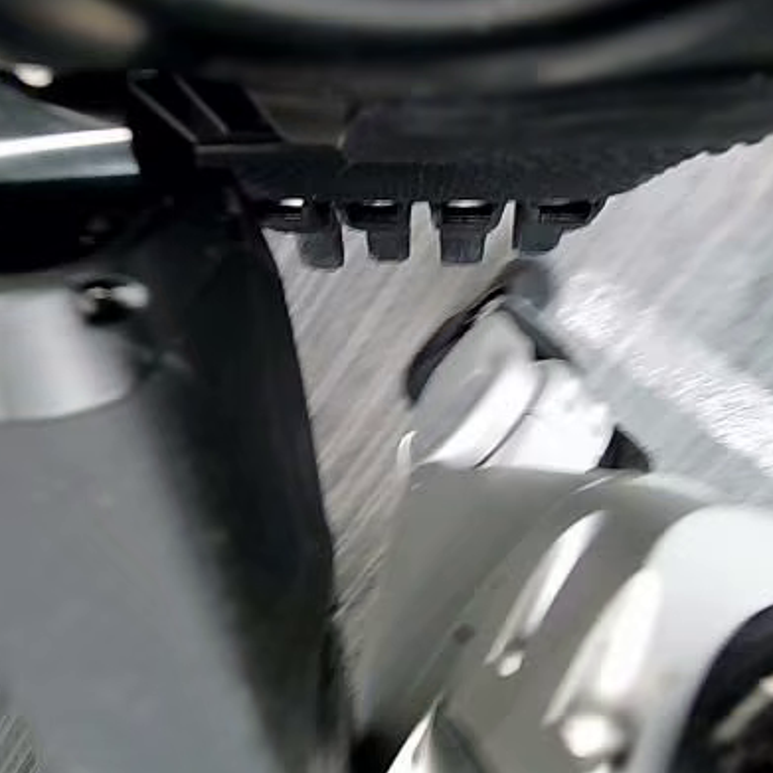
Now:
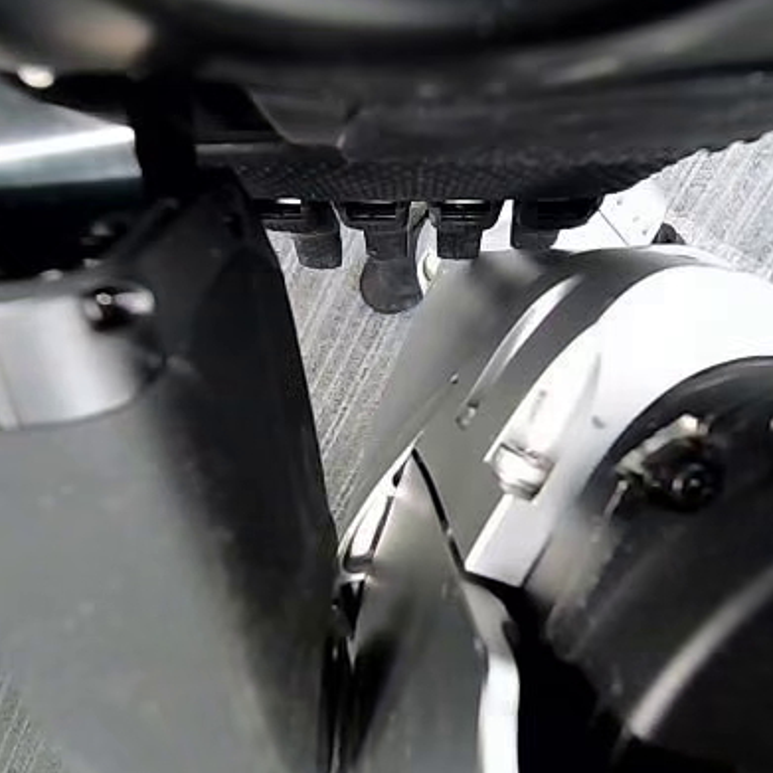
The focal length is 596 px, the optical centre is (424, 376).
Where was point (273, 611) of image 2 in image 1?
on the gripper
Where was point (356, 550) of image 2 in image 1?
out of view
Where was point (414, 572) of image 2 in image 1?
out of view
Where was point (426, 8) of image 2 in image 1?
moved
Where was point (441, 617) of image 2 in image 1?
out of view
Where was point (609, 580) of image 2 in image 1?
out of view
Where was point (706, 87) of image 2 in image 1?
on the gripper
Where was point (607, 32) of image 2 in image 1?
on the gripper
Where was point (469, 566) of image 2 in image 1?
out of view
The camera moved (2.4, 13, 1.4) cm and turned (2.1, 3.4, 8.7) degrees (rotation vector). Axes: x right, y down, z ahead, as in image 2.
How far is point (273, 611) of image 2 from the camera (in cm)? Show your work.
Same point in image 1: it moves with the camera, so can't triangulate
Depth ~ 6.5 cm
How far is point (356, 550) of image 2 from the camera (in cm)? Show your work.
Same point in image 1: out of view, so can't triangulate
Depth ~ 12.4 cm
